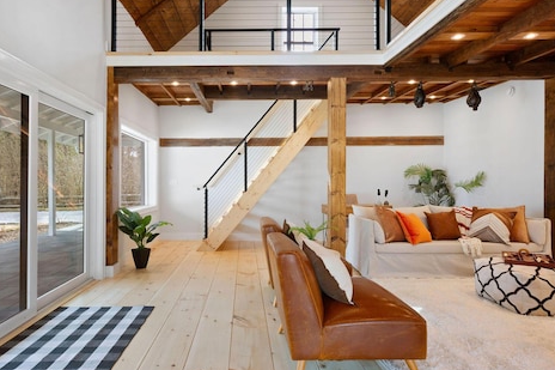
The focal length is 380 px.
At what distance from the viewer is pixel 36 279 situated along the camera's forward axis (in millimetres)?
3248

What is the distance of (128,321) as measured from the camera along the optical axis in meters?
3.22

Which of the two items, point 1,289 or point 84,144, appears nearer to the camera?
point 1,289

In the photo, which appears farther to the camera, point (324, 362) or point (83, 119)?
point (83, 119)

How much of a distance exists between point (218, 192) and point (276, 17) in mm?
3755

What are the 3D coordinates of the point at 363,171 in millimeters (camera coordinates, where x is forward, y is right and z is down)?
(8302, 1790, -282)

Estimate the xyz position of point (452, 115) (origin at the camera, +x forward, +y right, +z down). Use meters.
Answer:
(8.11, 3.54, -1.42)

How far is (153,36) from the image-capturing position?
6578 millimetres

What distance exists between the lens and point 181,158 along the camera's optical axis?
786 centimetres

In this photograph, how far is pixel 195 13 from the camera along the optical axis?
22.5 feet

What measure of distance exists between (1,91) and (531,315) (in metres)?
4.80

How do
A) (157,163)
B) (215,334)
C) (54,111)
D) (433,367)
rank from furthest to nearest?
(157,163) → (54,111) → (215,334) → (433,367)

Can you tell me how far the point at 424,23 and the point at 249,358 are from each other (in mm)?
3564

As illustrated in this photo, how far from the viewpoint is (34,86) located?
10.2 feet

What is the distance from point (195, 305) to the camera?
3693 mm

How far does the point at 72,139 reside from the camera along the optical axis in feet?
13.6

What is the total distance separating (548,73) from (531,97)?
0.85 metres

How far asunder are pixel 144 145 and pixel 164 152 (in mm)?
466

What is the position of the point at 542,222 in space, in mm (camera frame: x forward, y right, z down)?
(5034, 3265, 458)

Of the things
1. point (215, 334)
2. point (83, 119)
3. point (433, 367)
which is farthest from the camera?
point (83, 119)

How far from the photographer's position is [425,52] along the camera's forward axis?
478 centimetres

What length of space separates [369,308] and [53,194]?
10.4ft

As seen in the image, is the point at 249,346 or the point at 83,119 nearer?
the point at 249,346
